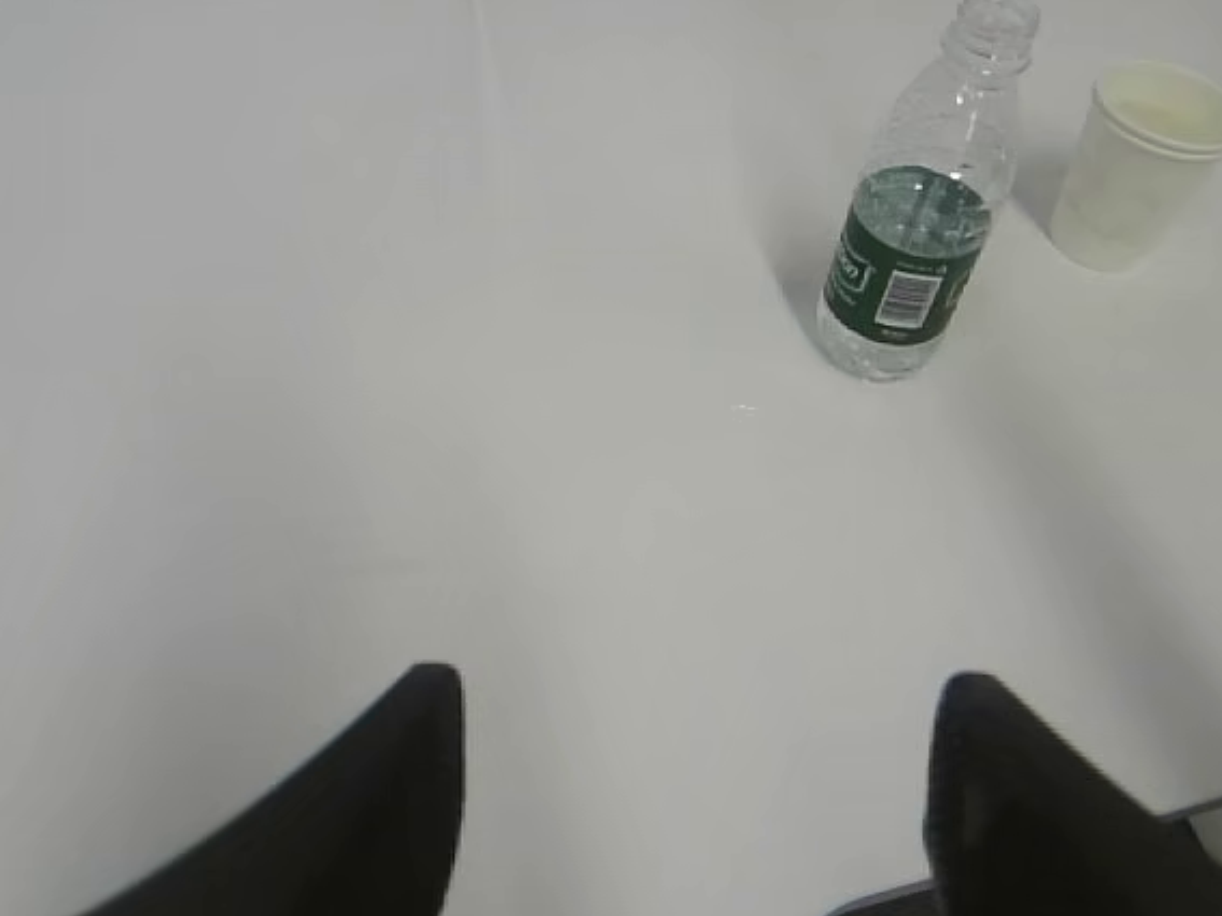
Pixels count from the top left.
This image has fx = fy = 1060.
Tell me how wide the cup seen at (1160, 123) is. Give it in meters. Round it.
0.06 m
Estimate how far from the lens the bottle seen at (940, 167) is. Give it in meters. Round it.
0.38 m
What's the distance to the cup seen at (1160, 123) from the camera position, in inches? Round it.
19 in
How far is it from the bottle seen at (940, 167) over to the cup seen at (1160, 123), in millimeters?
165 mm
